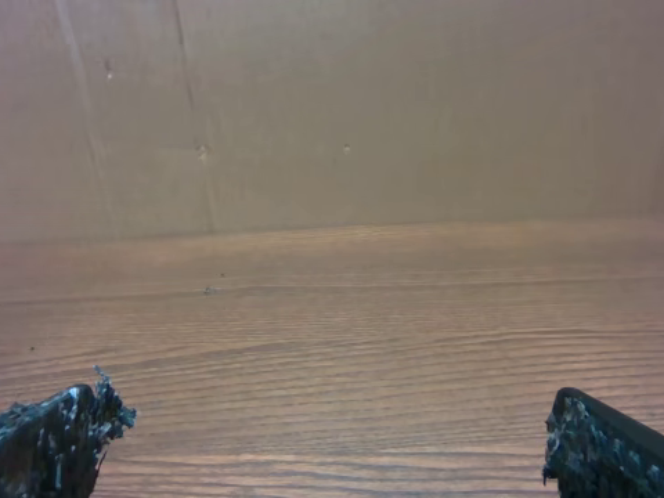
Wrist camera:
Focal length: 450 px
the brown cardboard wall seen at column 336, row 111 camera depth: 57.2 cm
the spot at pixel column 285, row 282 depth estimate: 50.5 cm
viewer distance to the spot at pixel column 419, row 85: 55.7 cm
distant one of the spot at pixel column 64, row 461, the spot at pixel column 291, row 245: The spot at pixel column 291, row 245
the spot at pixel column 317, row 35 depth from viewpoint: 53.5 cm
the spot at pixel column 479, row 79 z-depth: 55.2 cm
sensor-to-spot at pixel column 576, row 35 distance: 52.7 cm
